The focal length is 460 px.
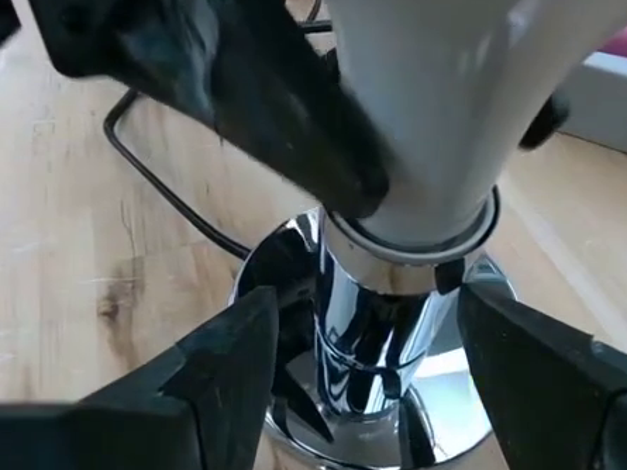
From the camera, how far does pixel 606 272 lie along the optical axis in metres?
0.180

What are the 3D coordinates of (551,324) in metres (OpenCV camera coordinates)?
(0.044, 0.016, 0.083)

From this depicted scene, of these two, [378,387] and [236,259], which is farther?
[236,259]

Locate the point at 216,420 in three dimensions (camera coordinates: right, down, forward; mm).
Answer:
(-14, 27, 68)

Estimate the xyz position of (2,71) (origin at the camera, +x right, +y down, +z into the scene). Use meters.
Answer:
(-0.172, -0.091, 0.259)

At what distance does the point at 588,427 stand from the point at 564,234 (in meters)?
0.150

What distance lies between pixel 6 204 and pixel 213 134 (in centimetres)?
9.4

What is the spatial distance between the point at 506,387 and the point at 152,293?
0.129 metres

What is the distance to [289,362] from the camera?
0.477 ft

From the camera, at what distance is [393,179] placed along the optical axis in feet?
0.259

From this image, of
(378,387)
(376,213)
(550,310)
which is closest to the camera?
(376,213)

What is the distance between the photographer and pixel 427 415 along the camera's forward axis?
0.139m

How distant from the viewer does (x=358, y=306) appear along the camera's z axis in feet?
0.355

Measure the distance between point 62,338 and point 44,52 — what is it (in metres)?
0.194

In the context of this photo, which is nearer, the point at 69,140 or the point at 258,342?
the point at 258,342

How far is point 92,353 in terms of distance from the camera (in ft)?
0.510

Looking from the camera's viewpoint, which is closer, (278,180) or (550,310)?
(550,310)

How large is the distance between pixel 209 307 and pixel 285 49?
116mm

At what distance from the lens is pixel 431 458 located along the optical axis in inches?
5.20

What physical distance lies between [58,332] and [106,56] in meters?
0.103

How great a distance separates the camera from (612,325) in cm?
16.6

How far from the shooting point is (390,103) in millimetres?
68

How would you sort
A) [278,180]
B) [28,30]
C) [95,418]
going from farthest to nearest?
[28,30] → [278,180] → [95,418]
